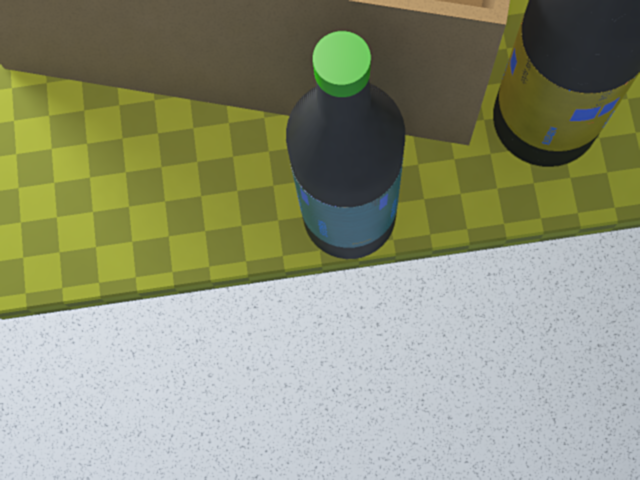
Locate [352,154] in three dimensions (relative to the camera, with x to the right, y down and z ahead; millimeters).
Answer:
(19, -51, 598)

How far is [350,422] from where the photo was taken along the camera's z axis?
1.695 m

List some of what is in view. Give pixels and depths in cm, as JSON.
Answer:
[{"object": "bottle", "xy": [346, 152], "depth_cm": 59.6}]

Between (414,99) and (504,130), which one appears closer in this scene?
(414,99)

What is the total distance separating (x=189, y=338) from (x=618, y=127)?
1.066 m

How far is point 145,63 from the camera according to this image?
78.5 centimetres

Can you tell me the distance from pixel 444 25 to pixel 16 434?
132.4cm

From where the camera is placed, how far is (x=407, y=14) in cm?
62.3

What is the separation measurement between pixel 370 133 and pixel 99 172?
0.321 m

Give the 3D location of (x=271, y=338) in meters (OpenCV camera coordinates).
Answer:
(-0.084, 0.170, 1.736)

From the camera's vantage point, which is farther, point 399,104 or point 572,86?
point 399,104

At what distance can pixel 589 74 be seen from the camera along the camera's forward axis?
0.638 meters

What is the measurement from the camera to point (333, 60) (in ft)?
1.715

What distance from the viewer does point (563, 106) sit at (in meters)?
0.694

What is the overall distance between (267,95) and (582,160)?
0.261 m

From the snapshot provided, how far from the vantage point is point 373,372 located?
5.624ft

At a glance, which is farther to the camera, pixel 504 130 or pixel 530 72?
pixel 504 130

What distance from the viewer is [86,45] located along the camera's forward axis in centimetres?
77.2
